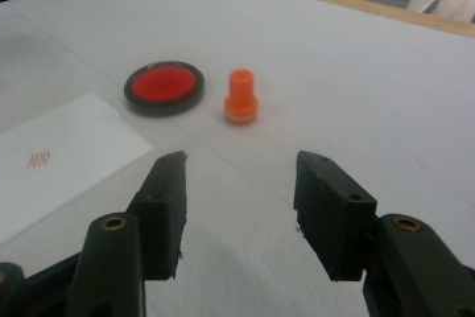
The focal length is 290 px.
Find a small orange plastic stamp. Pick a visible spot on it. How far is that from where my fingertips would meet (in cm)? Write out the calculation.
Where the fingertips would meet: pixel (238, 174), depth ~ 11.2 cm
Small orange plastic stamp: pixel (242, 98), depth ~ 21.2 cm
Ahead = object depth - fingertip depth = 21.2 - 11.2 = 10.0 cm
Right of the fingertips ~ 1.1 cm
Down from the fingertips ~ -5.1 cm
Straight-line distance = sqrt(ahead**2 + right**2 + down**2) = sqrt(10.0**2 + 1.1**2 + (-5.1)**2) = 11.3 cm
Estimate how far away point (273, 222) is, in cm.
16.5
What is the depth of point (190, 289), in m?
0.142
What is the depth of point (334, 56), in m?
0.287
